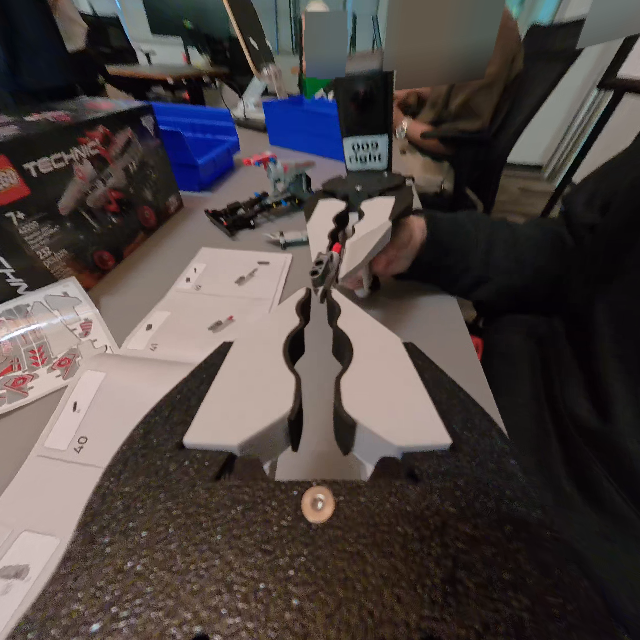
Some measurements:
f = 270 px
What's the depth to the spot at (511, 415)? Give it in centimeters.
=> 22.9 cm.
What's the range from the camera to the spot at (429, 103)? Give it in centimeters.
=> 98.8 cm.
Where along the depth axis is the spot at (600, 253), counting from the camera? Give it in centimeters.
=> 25.0 cm.
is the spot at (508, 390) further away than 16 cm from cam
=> Yep.
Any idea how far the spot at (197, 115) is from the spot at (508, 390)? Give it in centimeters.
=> 75.7 cm.
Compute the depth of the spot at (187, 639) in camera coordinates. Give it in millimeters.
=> 36 mm.
